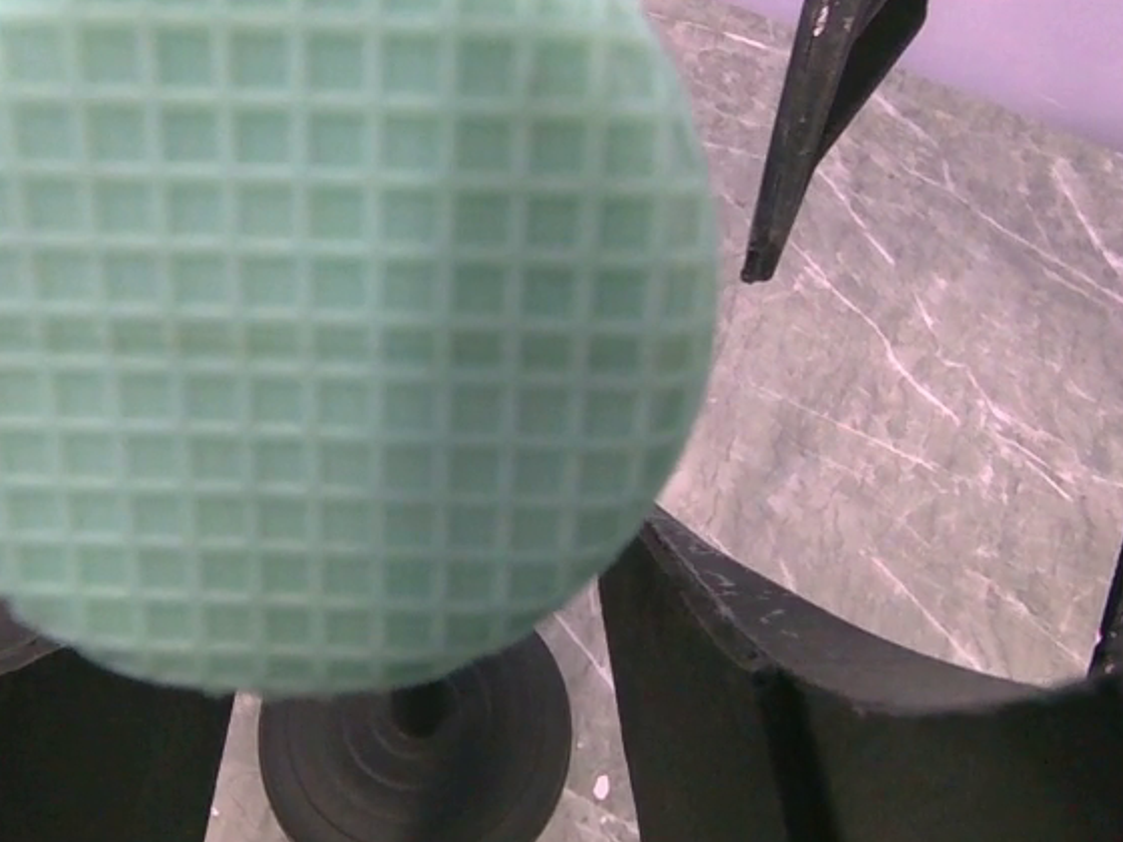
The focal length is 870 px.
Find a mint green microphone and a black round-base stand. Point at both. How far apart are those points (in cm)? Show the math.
Mint green microphone: at (257, 267), depth ≈ 6.4 cm
Black round-base stand: at (416, 772), depth ≈ 28.6 cm
Offset across the image ≈ 13.5 cm
Depth offset = 28.6 − 6.4 = 22.2 cm
Distance = √(offset across the image² + depth offset²) = √(13.5² + 22.2²) = 26.0 cm
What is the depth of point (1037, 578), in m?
0.356
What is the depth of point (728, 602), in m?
0.091
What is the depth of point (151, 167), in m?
0.061
